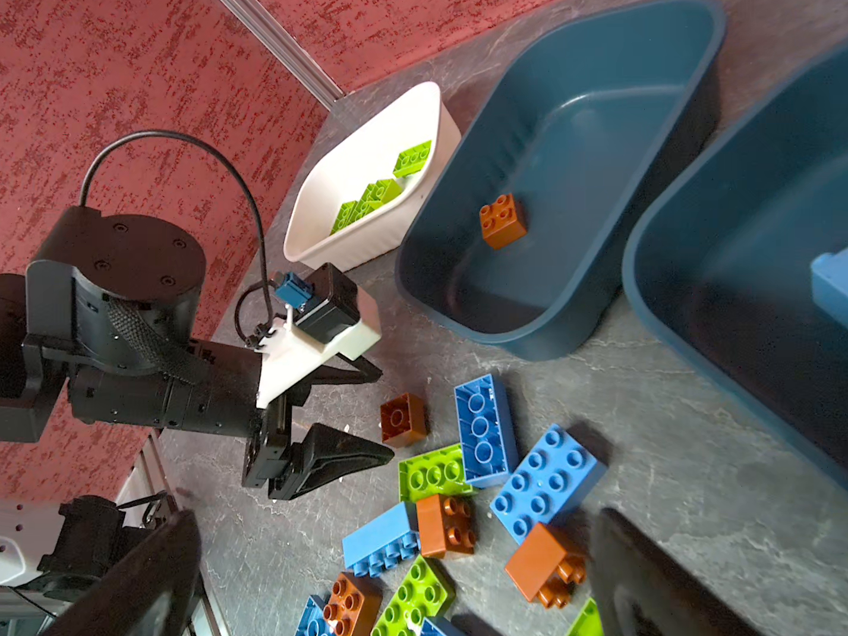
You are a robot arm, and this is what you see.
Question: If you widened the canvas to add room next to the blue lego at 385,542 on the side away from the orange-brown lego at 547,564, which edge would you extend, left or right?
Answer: left

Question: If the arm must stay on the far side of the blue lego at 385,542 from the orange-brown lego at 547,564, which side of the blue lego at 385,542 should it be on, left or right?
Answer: left

